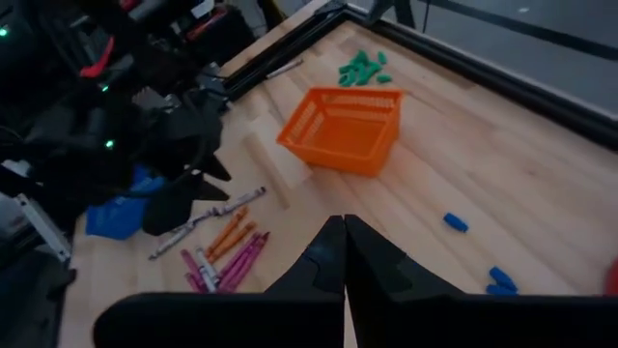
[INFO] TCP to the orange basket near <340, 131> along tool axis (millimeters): 374
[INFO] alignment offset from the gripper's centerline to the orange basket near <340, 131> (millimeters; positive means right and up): 32, -50
